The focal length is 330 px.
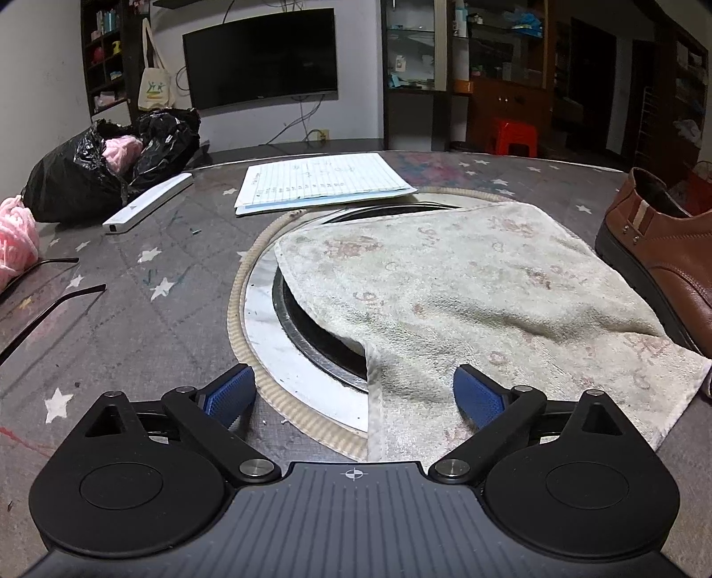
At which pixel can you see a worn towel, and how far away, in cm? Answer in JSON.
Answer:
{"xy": [467, 294], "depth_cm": 20.3}

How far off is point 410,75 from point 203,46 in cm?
139.2

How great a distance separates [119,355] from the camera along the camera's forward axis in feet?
0.538

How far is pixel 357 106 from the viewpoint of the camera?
1.986m

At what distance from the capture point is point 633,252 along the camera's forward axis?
18.6 centimetres

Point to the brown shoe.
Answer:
(659, 249)

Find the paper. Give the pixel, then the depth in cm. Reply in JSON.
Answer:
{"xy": [321, 180], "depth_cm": 36.5}

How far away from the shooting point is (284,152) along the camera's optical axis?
1.935 metres

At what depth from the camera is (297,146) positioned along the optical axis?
2037mm

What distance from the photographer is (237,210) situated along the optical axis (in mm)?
313

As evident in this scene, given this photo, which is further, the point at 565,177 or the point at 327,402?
the point at 565,177

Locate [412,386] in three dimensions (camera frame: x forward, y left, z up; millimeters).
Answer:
(147, -27, -44)

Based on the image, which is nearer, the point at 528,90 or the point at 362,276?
the point at 362,276

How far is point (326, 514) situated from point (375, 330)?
0.133m

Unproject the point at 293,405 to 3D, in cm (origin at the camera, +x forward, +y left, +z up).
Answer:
(14.4, 2.8, -5.2)

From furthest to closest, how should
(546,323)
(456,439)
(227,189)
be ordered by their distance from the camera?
(227,189) → (546,323) → (456,439)

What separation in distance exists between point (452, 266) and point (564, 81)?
4499 mm

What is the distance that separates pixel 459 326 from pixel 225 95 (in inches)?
92.90

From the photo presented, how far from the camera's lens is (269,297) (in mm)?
213

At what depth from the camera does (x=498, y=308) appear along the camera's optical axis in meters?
0.183
